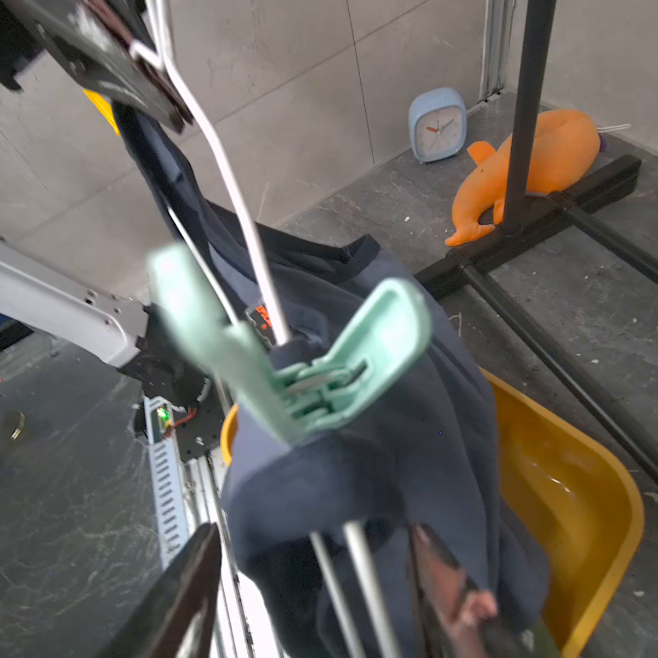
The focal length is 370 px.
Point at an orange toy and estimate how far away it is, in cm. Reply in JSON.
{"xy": [565, 149], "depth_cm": 49.0}
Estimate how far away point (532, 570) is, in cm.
26.3
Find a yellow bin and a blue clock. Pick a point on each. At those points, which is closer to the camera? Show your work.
Yellow bin: pixel (569, 487), depth ≈ 34.7 cm
Blue clock: pixel (437, 108), depth ≈ 60.0 cm
Compare the depths: 34.7 < 60.0
Answer: yellow bin
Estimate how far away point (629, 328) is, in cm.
41.7
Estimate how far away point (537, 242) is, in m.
0.51
